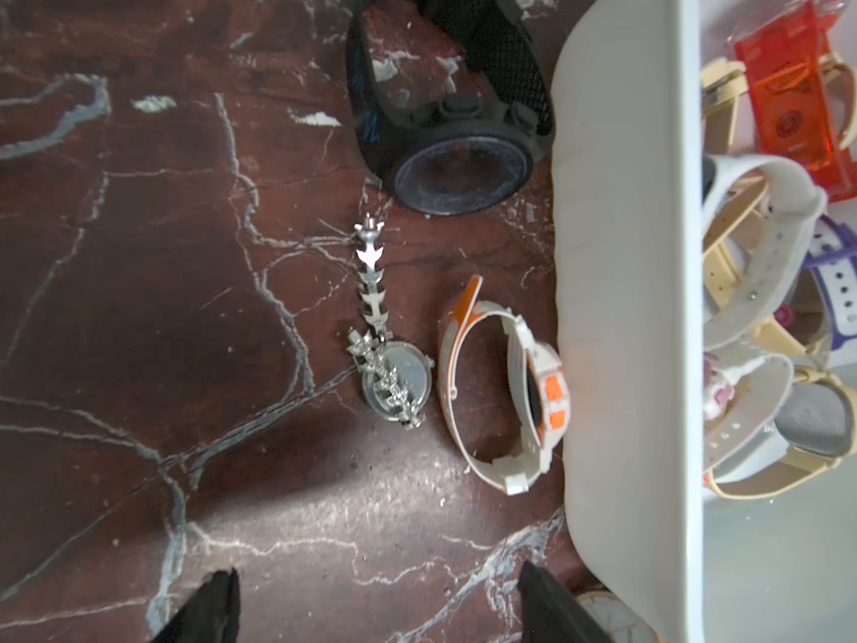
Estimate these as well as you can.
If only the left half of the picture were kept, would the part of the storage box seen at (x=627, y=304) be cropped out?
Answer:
yes
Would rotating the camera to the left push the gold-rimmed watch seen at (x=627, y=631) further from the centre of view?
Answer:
yes
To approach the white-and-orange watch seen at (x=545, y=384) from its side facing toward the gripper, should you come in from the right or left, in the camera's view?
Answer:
left
